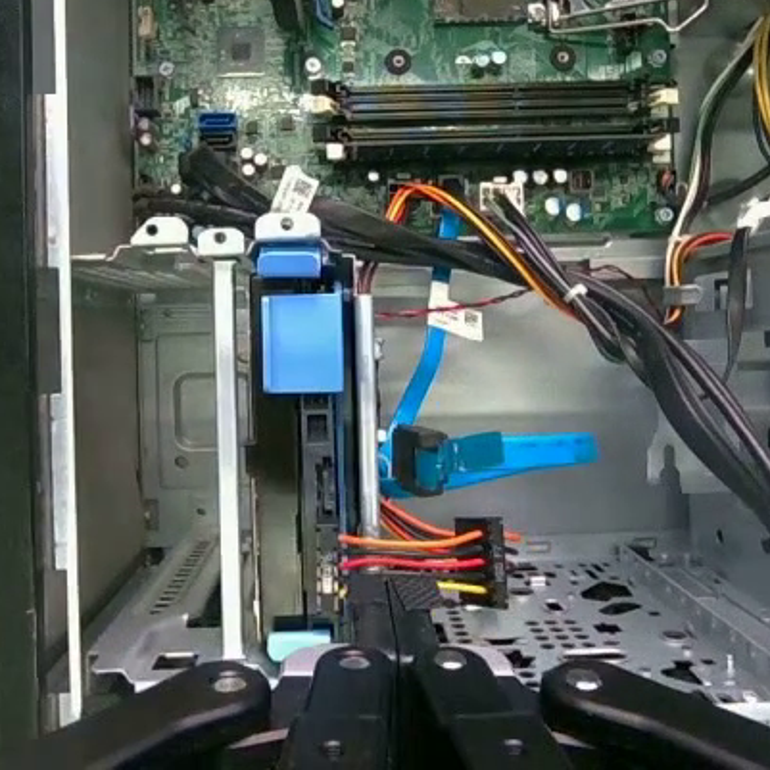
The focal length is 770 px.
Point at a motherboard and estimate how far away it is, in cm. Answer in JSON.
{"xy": [346, 6], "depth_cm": 34.5}
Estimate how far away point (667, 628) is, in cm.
26.8
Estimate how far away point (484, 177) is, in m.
0.34
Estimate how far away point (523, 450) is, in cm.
17.7
